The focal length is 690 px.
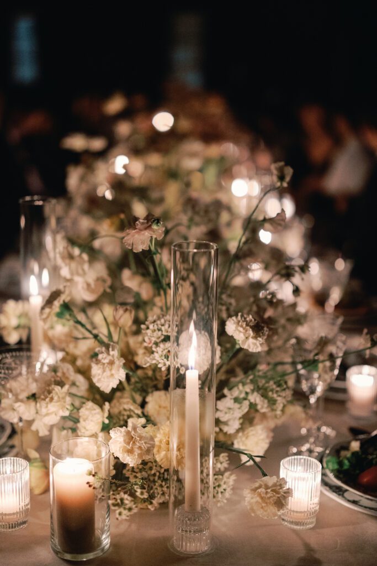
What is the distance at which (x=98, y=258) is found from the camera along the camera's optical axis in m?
1.58

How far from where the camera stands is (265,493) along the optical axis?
1.02m

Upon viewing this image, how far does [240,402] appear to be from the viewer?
1.23 metres

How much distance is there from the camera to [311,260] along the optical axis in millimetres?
2623

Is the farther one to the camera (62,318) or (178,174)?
(178,174)

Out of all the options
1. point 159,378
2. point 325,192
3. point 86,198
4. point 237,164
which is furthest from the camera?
point 325,192

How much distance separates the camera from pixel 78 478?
1037 mm

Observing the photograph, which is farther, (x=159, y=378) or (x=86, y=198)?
(x=86, y=198)

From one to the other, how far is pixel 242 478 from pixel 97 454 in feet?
1.13

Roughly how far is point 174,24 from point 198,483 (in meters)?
5.93

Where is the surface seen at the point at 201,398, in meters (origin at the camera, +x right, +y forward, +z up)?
(0.02, 1.07, -0.18)

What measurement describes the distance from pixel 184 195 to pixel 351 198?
2.45 meters

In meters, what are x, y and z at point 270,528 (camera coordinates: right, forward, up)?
(0.14, 1.15, -0.41)

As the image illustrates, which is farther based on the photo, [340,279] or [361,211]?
[361,211]

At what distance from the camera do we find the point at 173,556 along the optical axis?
1064 mm

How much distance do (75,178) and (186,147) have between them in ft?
2.21

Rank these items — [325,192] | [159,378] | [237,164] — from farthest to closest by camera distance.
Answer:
[325,192] → [237,164] → [159,378]

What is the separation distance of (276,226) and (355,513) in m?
0.52

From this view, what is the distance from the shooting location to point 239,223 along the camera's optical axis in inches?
77.4

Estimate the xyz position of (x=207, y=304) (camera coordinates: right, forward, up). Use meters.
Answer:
(0.03, 1.05, -0.03)

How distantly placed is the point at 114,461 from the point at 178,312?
0.31 meters

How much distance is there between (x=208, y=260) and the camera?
3.40 ft

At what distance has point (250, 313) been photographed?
121 cm
